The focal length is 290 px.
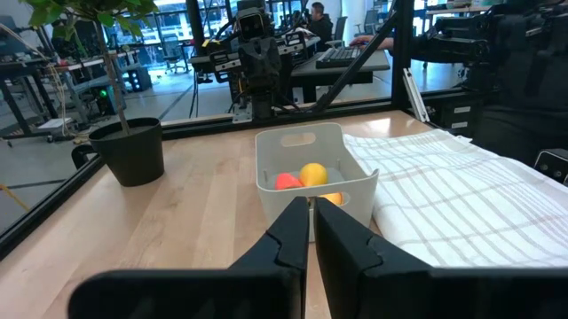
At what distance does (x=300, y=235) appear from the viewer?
0.242ft

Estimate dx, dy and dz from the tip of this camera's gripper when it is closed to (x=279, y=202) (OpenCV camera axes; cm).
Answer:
(-1.8, 2.3, 19.4)

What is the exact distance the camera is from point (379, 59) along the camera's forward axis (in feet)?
3.38

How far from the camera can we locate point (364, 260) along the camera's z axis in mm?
61

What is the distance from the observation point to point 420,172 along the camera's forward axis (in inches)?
16.61

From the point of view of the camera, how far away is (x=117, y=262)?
1.135 feet

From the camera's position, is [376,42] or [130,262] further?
[376,42]

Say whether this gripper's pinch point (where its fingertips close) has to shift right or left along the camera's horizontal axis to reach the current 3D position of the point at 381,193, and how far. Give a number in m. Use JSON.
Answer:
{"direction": "right", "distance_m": 0.119}

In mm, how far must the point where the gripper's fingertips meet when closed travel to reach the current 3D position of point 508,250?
287

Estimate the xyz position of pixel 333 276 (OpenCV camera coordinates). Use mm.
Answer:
(13, 32, 80)

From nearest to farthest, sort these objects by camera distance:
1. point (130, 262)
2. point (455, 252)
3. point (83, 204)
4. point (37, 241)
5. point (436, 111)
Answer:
1. point (455, 252)
2. point (130, 262)
3. point (37, 241)
4. point (83, 204)
5. point (436, 111)

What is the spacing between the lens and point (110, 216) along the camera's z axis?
44.0 cm

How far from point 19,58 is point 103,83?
3.218ft

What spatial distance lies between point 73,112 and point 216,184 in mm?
4309

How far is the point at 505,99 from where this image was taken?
0.77 m

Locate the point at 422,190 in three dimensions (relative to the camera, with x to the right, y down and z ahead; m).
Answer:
(0.185, 0.039, 0.388)

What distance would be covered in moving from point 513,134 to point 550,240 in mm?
602

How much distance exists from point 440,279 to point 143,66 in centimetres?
508.0

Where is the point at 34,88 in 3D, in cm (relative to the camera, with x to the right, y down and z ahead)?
(-319.6, -94.3, 360.4)

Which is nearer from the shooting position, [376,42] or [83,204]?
[83,204]

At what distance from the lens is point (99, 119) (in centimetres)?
412.7

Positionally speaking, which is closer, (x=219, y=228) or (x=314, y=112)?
(x=219, y=228)

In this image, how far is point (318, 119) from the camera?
2.505ft

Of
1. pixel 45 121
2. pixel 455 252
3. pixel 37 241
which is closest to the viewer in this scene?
pixel 455 252

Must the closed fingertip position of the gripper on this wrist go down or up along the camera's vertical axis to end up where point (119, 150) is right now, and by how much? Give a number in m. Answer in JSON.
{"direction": "up", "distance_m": 0.039}

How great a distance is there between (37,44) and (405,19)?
4542 mm

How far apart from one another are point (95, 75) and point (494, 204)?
5413mm
